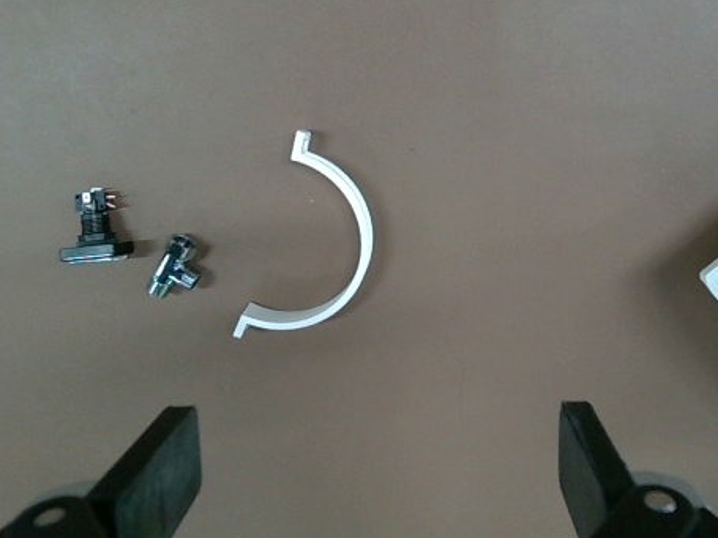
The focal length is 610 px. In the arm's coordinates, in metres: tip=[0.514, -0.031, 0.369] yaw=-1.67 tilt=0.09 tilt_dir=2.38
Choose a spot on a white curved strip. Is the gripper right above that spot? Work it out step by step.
White curved strip: pixel (261, 317)
Spot straight below the gripper: (432, 189)
Offset right in the image ≈ -0.155 m
Offset up in the image ≈ -0.112 m
Image right, in the arm's axes = (cos(yaw), sin(yaw)) = (cos(-1.67), sin(-1.67)) = (-0.099, -0.995)
Image up, in the arm's axes = (-sin(yaw), cos(yaw)) = (0.995, -0.099)
Move = offset right × image right + offset up × image up = -0.155 × (-0.099, -0.995) + (-0.112) × (0.995, -0.099) = (-0.096, 0.165) m
Goal = tip + move = (0.514, -0.031) + (-0.096, 0.165) = (0.418, 0.134) m
Length of the move = √((-0.096)² + 0.165²) = 0.191 m
Lined up (within 0.02 m)? 0.191 ≥ 0.02, so no
